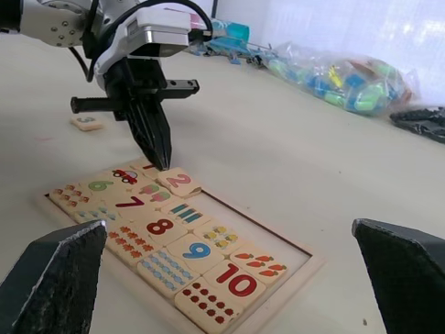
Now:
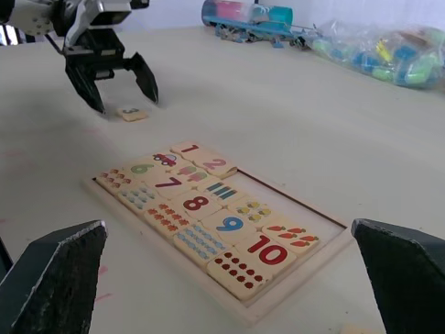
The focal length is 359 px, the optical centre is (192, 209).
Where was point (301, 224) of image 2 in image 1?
[269, 251]
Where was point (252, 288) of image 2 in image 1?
[223, 323]
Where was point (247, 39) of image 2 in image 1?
[205, 53]
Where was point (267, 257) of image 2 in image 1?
[237, 288]
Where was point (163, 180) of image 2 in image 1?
[124, 199]
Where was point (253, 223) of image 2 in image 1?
[220, 250]
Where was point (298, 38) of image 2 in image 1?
[255, 57]
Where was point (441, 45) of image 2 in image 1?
[387, 77]
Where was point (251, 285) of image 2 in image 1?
[222, 320]
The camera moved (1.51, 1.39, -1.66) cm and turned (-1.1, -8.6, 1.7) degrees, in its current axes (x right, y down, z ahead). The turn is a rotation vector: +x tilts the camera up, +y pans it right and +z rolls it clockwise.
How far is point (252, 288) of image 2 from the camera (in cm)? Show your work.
In image 1: (223, 323)
Lens distortion: small
Without the rotation = (223, 323) rotated by (1.1, 8.6, -1.7) degrees = (281, 316)
Disparity in x = 281 - 252 = 29 px
Pixels from centre = 281 - 192 = 89 px
Depth = (focal length · move right - pixels from centre · move ahead) / disparity = (359 · 1.51 - 89 · (-1.66)) / 29 = (542.09 - (-147.74)) / 29 = 689.83 / 29 = 23.8 cm
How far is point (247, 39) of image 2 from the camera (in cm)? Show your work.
In image 1: (205, 53)
Lens distortion: small
Without the rotation = (205, 53) rotated by (1.1, 8.6, -1.7) degrees = (255, 41)
Disparity in x = 255 - 247 = 8 px, too small to triangulate
Estimated depth ≈ 91.6 cm
